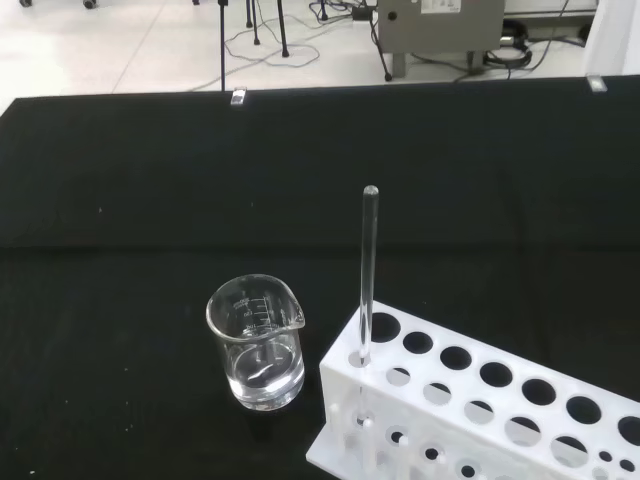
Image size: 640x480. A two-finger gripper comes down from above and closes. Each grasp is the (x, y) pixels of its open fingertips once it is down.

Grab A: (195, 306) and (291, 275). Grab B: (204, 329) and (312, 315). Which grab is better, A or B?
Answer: B

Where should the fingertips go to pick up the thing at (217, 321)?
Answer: [[201, 345], [313, 316]]

